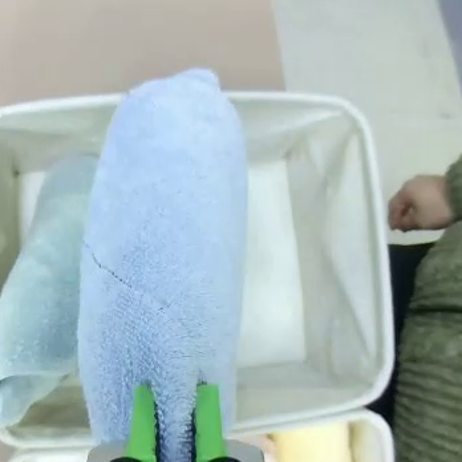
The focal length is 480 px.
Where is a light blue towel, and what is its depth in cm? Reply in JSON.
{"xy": [162, 251], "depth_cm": 15.7}
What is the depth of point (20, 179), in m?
0.417
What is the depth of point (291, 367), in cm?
42.7
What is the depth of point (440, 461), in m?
0.337
